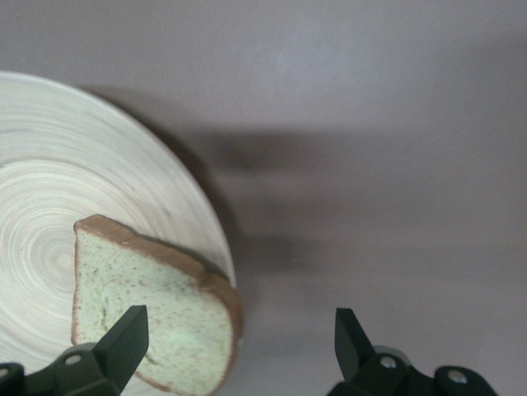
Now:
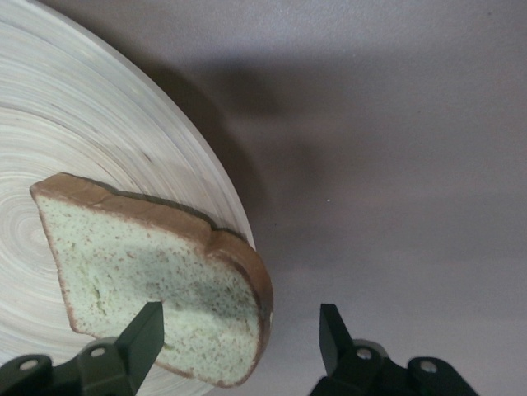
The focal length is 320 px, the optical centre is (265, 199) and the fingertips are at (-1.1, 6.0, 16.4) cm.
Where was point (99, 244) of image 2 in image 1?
[118, 272]
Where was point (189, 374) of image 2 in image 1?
[168, 387]
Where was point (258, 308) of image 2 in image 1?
[233, 332]
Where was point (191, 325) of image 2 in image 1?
[178, 344]
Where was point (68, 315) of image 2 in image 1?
[72, 329]
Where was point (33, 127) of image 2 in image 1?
[87, 180]
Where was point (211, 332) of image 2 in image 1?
[192, 351]
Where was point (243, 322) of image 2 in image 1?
[219, 343]
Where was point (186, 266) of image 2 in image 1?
[184, 296]
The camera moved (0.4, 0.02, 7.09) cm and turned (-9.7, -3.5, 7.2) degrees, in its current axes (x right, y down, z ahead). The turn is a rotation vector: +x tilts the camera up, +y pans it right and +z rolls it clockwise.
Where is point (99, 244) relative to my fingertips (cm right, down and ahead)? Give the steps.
Match in image 1: (118, 272)
Lens distortion: small
With the camera's turn undone = (118, 272) rotated by (9.7, 3.5, -7.2) degrees = (151, 231)
Shift in x = 151 − 99 = 52 px
Pixels from centre = 151 − 265 = -114 px
Depth = (focal length × move right − pixels from centre × move ahead) / shift = (320 × 0.4 − (-114) × 7.09) / 52 = (128 − (-808.26)) / 52 = 936.26 / 52 = 18.0 cm
Right of the camera ≈ -9.5 cm
Down from the camera ≈ 2.6 cm
From the fingertips = (right, down, depth) − fingertips = (-9.5, 2.6, 18.0) − (-1.1, 6.0, 16.4) = (-8.4, -3.4, 1.6) cm
Would the fingertips close on that exact spot? no
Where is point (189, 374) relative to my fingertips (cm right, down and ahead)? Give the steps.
Match in image 1: (168, 387)
Lens distortion: small
With the camera's turn undone = (168, 387) rotated by (9.7, 3.5, -7.2) degrees = (214, 326)
Shift in y = 326 − 374 = -48 px
Pixels from centre = 326 − 199 = 127 px
Depth = (focal length × move down − pixels from centre × move ahead) / shift = (320 × 0.02 − 127 × 7.09) / (-48) = (6.4 − 900.43) / (-48) = -894.03 / (-48) = 18.6 cm
Right of the camera ≈ -4.5 cm
Down from the camera ≈ 10.3 cm
From the fingertips = (right, down, depth) − fingertips = (-4.5, 10.3, 18.6) − (-1.1, 6.0, 16.4) = (-3.4, 4.3, 2.2) cm
Would the fingertips close on that exact spot? no
